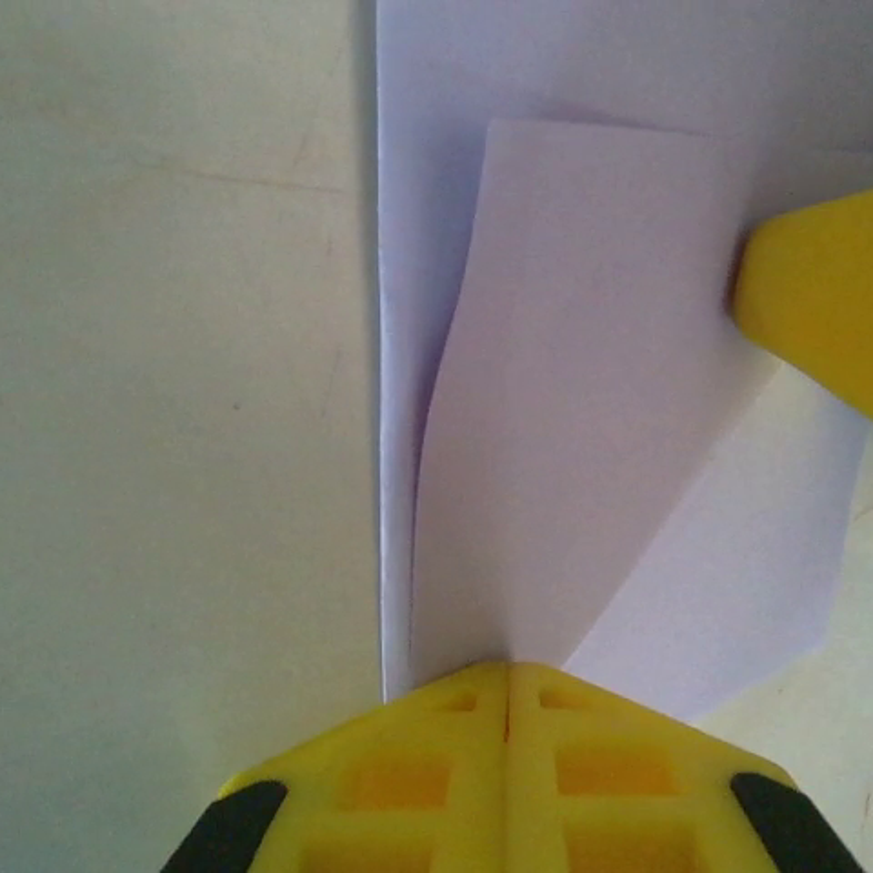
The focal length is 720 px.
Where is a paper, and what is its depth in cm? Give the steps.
Location: (610, 417)
Opposite edges: (604, 676), (693, 136)
Apparent size = √((693 - 604)² + (676 - 136)²) = 547 px
Real size ≈ 7.5 cm
Distance = focal length × real size / apparent size = 720 × 7.5 / 547 = 9.9 cm
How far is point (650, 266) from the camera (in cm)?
8.6
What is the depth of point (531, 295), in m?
0.077
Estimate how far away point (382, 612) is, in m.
0.079
